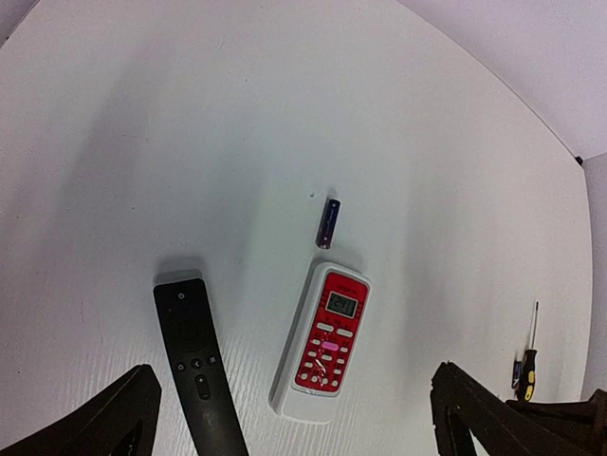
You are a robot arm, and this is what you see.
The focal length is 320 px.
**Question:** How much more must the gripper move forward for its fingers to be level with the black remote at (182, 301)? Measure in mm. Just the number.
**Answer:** 108

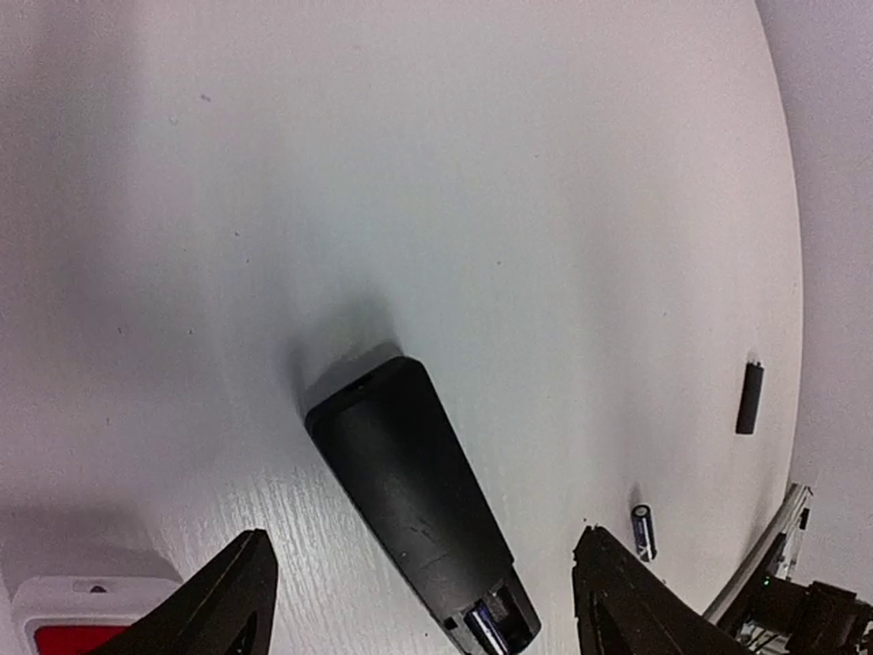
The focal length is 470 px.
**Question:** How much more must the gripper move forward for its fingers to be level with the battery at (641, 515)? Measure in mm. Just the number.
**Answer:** 94

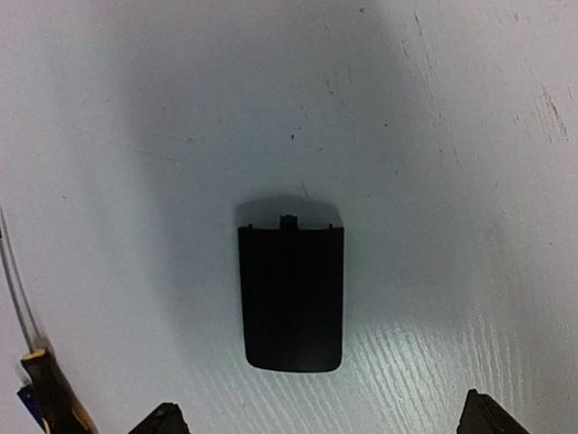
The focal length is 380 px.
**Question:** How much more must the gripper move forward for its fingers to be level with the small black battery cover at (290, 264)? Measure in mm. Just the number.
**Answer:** 56

